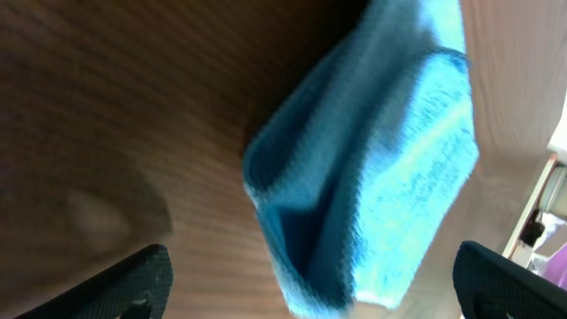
Input: Which one, up or down in the camera frame, makes the tool point straight at the small sky-blue knitted fabric cloth near (360, 158)?
(1) up
(2) down
Output: (1)
Input: Sideways move to line up with the small sky-blue knitted fabric cloth near (360, 158), please.
(1) left: 0.8 inches
(2) right: 0.8 inches
Output: (2)
